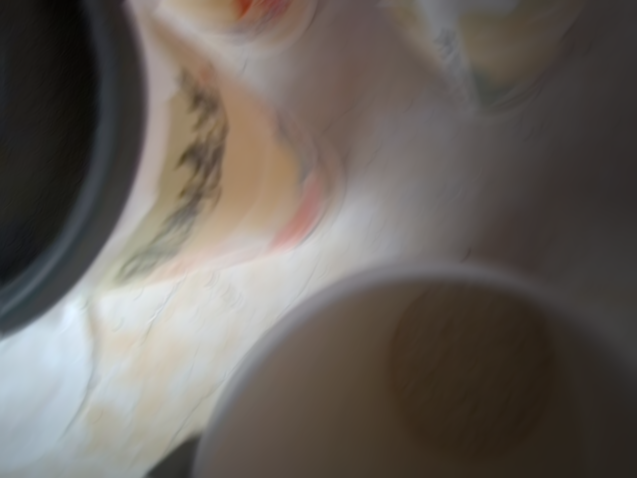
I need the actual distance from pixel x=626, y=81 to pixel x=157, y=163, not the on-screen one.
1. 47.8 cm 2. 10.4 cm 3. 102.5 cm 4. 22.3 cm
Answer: 4. 22.3 cm
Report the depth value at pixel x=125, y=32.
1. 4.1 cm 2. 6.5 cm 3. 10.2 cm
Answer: 3. 10.2 cm
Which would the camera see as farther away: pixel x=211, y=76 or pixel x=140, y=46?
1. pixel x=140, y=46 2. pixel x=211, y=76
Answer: 2. pixel x=211, y=76
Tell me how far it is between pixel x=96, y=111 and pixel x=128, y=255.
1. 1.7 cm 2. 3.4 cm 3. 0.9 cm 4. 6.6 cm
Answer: 2. 3.4 cm
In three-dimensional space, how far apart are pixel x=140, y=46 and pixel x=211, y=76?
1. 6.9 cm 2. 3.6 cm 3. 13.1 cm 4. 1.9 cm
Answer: 2. 3.6 cm
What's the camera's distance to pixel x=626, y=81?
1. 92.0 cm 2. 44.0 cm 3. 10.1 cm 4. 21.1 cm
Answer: 4. 21.1 cm
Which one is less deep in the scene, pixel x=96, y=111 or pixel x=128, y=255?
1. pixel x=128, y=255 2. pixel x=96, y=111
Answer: 2. pixel x=96, y=111
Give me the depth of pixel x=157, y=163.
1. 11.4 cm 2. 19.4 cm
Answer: 1. 11.4 cm
